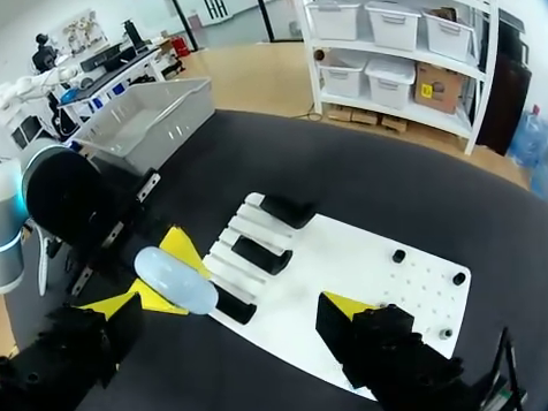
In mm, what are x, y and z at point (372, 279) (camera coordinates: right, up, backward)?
(101, -72, -224)

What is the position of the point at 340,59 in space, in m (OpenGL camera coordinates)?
(0.485, 0.983, -1.401)

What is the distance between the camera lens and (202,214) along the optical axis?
0.321 m

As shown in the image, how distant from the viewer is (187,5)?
110.15 inches

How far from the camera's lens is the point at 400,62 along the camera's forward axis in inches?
49.61

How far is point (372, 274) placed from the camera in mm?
226

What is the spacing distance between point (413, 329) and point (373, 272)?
75mm

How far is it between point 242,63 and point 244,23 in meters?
1.027

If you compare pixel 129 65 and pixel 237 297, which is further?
pixel 129 65

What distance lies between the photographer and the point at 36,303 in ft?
0.848

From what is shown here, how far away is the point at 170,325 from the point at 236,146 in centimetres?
29.1

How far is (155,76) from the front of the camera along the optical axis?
1577mm

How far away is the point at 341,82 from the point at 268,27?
2.335 meters

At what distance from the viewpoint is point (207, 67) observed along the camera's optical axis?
9.301ft

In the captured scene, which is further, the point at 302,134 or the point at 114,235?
the point at 302,134

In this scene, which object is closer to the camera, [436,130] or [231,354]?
[231,354]

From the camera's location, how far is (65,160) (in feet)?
0.406

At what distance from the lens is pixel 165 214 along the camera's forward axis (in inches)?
13.14

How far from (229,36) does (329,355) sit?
420.8 centimetres

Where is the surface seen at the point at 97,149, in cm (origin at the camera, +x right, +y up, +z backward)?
(-34.9, 11.8, -38.5)

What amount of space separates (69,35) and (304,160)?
4759 millimetres

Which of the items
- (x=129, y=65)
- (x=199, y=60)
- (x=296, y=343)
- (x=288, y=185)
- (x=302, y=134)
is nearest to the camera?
(x=296, y=343)

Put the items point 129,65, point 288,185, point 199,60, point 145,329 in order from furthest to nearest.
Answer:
1. point 199,60
2. point 129,65
3. point 288,185
4. point 145,329
